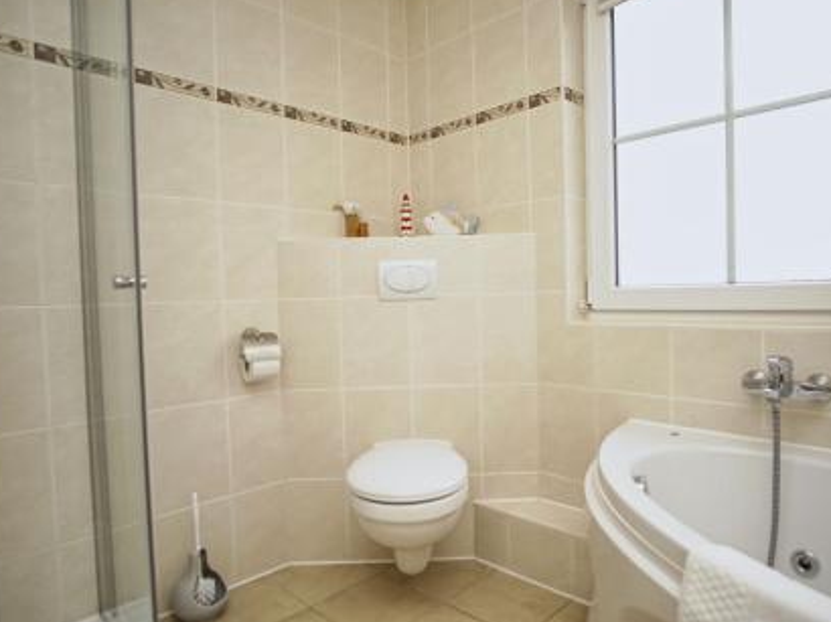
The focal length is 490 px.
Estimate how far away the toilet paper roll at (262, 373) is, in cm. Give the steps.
Edge pixels: (243, 373), (280, 369)
Actual span: about 13.4 cm
Span in pixels = sqrt((280 - 243)^2 + (373 - 369)^2) = 37 px
Depth = focal length * actual span / span in pixels = 490 * 13.4 / 37 = 177.5 cm
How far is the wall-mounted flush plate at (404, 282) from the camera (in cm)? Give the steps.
Edge pixels: (378, 280), (438, 280)
Actual span: about 22.9 cm
Span in pixels = 438 - 378 = 60 px
Depth = focal length * actual span / span in pixels = 490 * 22.9 / 60 = 187.0 cm
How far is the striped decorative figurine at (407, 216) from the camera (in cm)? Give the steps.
Edge pixels: (405, 193), (407, 235)
Actual span: about 18.7 cm
Span in pixels = sqrt((407 - 405)^2 + (235 - 193)^2) = 42 px
Depth = focal length * actual span / span in pixels = 490 * 18.7 / 42 = 218.2 cm
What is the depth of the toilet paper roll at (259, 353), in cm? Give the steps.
Edge pixels: (241, 355), (281, 352)
Actual span: about 14.3 cm
Span in pixels = sqrt((281 - 241)^2 + (355 - 352)^2) = 40 px
Depth = focal length * actual span / span in pixels = 490 * 14.3 / 40 = 175.2 cm
